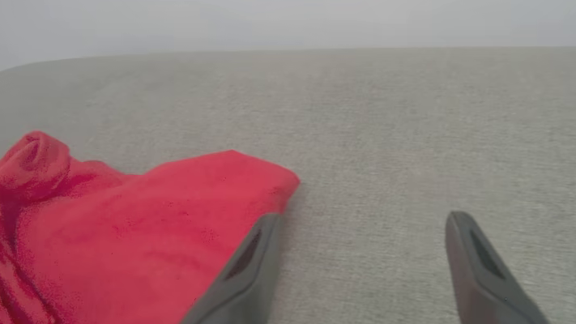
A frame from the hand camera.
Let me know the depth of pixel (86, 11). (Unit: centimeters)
Approx. 74.0 cm
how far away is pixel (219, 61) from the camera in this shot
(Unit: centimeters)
Approx. 47.5 cm
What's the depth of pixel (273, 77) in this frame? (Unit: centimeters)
Approx. 40.7 cm
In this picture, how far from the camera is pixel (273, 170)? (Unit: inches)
Approx. 9.8 in
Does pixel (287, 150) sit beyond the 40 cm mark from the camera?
No
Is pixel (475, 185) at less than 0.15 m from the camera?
No
